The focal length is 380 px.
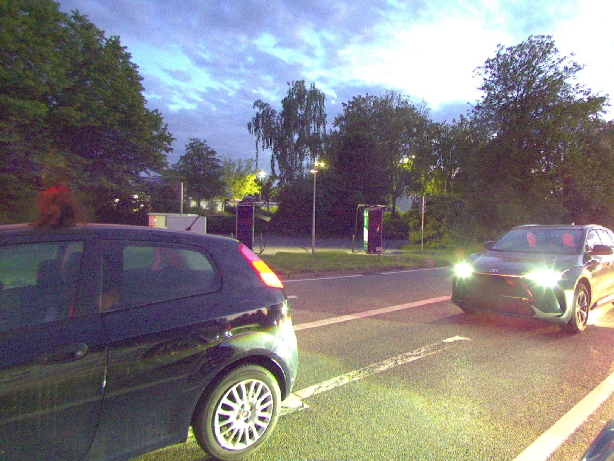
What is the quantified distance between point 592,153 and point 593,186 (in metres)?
3.14

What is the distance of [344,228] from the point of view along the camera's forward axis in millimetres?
36117

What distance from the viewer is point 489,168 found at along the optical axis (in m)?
34.7

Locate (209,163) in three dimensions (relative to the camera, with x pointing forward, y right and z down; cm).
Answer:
(4729, -1194, -797)

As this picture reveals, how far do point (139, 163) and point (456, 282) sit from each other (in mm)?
23545

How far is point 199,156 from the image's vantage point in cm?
4712

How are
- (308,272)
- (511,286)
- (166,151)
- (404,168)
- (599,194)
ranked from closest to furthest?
(511,286)
(308,272)
(166,151)
(599,194)
(404,168)

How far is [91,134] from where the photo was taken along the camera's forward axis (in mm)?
21147

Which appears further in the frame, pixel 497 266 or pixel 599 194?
pixel 599 194

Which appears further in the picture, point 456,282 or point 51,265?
point 456,282

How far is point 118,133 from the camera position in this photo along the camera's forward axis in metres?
22.6

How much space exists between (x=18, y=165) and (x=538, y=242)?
20.6m

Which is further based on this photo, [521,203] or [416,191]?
[416,191]

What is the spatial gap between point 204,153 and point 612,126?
42228 millimetres

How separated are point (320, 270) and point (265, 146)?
81.6 feet

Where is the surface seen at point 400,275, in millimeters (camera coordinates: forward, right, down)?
(11697, 2910, 1345)

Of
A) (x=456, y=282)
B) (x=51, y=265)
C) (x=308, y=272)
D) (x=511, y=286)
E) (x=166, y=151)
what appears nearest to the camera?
(x=51, y=265)

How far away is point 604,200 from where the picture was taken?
39665 mm

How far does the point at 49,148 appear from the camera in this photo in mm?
20680

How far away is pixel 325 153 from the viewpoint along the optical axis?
1410 inches

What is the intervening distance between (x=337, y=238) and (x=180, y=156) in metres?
23.8

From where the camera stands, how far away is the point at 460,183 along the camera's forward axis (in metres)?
56.7

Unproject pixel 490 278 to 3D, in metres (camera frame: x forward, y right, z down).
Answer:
(5.73, 2.81, 0.70)
